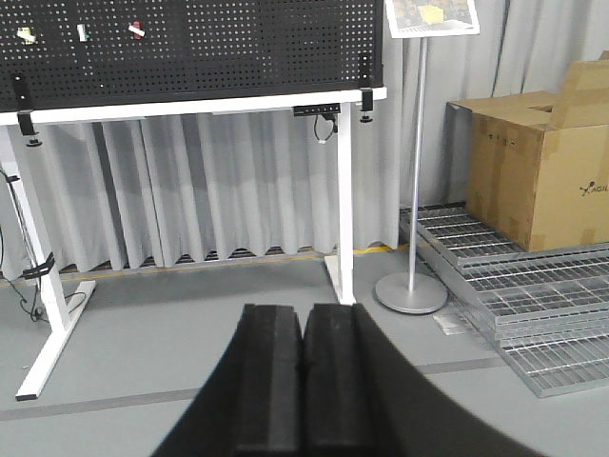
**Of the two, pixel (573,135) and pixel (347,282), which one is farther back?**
pixel (347,282)

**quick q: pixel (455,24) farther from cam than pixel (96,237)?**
no

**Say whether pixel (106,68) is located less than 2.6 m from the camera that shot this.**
yes

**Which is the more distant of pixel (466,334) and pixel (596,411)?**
pixel (466,334)

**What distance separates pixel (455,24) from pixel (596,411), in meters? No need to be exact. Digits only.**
1.2

